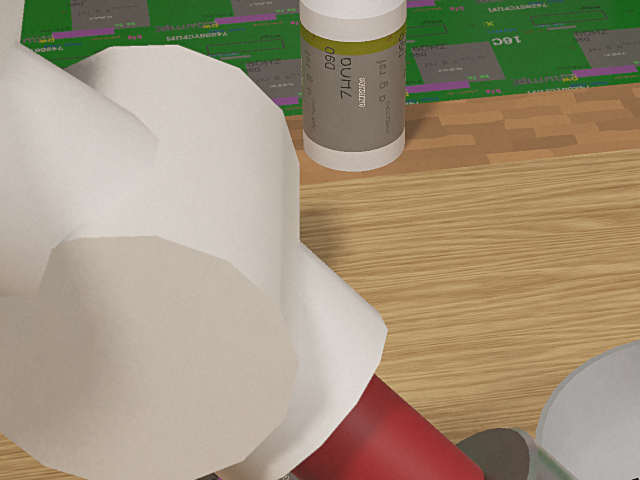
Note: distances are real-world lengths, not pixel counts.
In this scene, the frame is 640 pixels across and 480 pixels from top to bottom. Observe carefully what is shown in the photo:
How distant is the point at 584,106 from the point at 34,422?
738 mm

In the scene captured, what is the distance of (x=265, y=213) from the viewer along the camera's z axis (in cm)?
51.3

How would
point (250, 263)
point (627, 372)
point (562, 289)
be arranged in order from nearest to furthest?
point (250, 263), point (627, 372), point (562, 289)

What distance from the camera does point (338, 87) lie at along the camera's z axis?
1090mm

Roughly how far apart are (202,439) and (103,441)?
2.9 cm

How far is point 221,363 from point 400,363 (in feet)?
1.577

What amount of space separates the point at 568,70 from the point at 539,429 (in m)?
1.762

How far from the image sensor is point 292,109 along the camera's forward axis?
2.427 m

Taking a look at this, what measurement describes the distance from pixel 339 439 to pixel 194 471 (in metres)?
0.049

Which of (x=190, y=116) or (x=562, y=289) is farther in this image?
(x=562, y=289)

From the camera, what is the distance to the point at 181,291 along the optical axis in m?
0.482

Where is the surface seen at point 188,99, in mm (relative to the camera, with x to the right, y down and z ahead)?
(-40, -43, 531)

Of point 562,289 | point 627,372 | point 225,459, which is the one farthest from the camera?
point 562,289

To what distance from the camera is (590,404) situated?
83.7 centimetres

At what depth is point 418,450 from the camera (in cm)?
55.5

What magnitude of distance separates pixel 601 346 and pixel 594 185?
0.160 metres

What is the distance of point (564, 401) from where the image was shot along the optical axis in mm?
815

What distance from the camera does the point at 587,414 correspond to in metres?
0.840

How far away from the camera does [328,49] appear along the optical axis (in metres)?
1.077

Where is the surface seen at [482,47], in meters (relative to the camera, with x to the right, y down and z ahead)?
(0.238, -0.282, 2.555)

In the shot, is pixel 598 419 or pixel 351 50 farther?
pixel 351 50

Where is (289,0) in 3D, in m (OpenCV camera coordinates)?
(-0.047, -0.368, 2.681)
